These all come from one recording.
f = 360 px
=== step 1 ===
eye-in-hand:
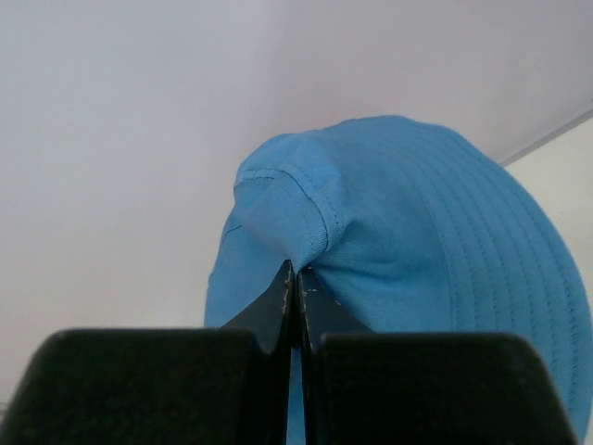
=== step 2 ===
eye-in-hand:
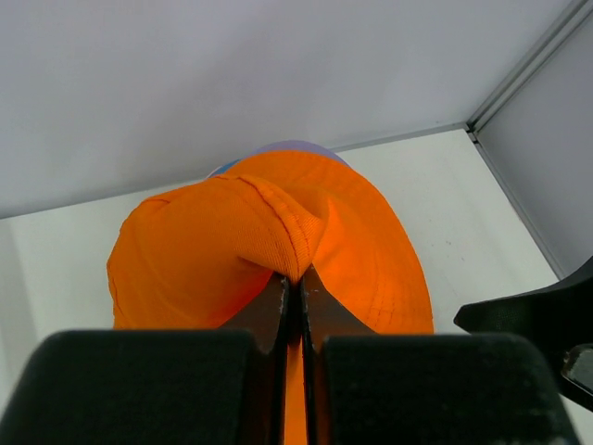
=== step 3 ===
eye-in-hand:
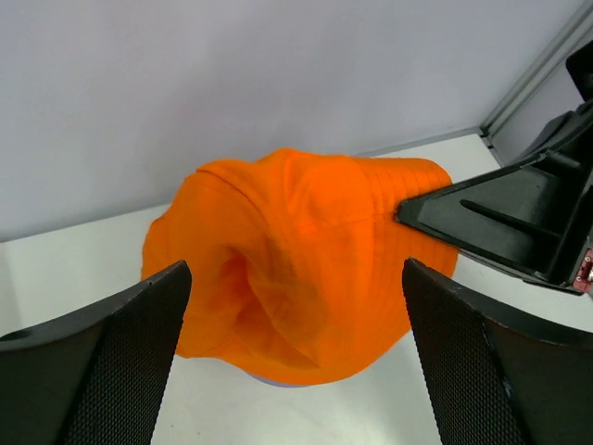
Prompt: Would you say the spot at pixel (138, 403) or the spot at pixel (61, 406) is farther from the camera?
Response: spot at pixel (138, 403)

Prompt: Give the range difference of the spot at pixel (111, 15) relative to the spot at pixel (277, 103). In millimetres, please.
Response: -168

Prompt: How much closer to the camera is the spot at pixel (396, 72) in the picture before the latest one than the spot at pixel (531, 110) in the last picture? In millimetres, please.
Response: 125

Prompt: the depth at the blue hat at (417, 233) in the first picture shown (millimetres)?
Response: 169

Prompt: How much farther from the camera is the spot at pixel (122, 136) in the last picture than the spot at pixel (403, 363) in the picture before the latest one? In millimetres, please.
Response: 401

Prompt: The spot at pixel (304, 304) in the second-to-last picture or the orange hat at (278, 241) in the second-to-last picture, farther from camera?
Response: orange hat at (278, 241) in the second-to-last picture

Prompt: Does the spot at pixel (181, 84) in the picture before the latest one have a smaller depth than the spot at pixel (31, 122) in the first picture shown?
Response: no

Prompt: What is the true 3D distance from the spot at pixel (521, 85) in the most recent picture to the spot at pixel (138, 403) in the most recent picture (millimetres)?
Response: 792

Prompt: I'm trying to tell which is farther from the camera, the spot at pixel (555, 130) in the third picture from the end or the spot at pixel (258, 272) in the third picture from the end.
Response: spot at pixel (555, 130) in the third picture from the end

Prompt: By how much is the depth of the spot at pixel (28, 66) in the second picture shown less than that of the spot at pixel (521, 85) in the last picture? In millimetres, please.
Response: 319

